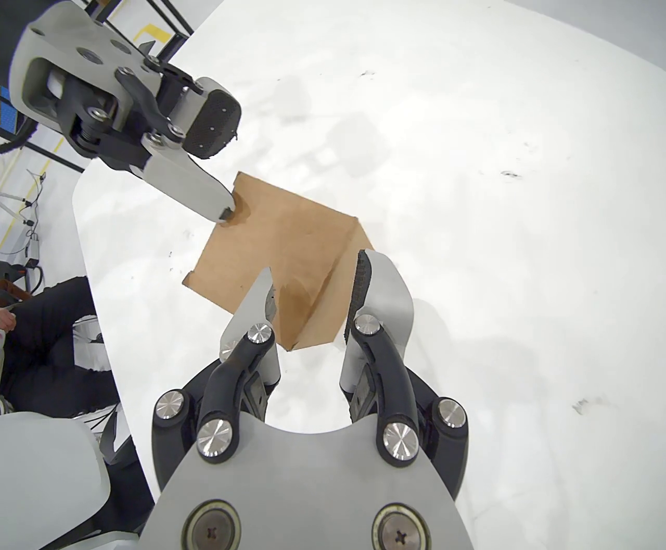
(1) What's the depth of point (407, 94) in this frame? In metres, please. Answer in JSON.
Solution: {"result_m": 0.227}
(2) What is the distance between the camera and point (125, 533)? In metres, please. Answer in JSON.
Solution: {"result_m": 0.409}
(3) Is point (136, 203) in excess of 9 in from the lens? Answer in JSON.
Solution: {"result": true}
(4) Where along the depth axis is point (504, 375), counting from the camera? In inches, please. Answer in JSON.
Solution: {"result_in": 6.0}
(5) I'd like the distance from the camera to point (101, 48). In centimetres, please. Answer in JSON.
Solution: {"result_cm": 11.9}
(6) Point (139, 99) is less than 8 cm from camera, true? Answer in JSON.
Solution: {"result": false}
